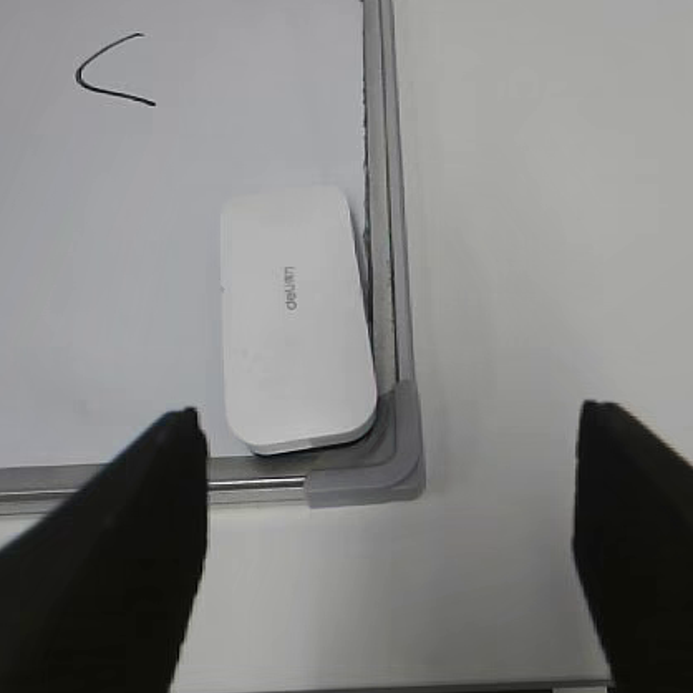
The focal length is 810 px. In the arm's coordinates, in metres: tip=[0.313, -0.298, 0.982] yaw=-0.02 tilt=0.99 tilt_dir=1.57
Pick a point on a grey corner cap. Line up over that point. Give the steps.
Grey corner cap: pixel (380, 470)
Spot straight below the gripper: (393, 664)
Gap right in the image ~ -0.004 m
Gap up in the image ~ 0.070 m
Image right, in the arm's axes = (cos(yaw), sin(yaw)) = (cos(-0.02), sin(-0.02)) = (1.000, -0.020)
Image up, in the arm's axes = (-sin(yaw), cos(yaw)) = (0.020, 1.000)
Move = gap right * image right + gap up * image up = -0.004 * (1.000, -0.020) + 0.070 * (0.020, 1.000) = (-0.003, 0.070) m
Target = tip + move = (0.313, -0.298) + (-0.003, 0.070) = (0.310, -0.228) m
Length of the move = sqrt((-0.003)**2 + 0.070**2) = 0.070 m
Lined up before moving (within 0.02 m)? 0.070 >= 0.02, so no
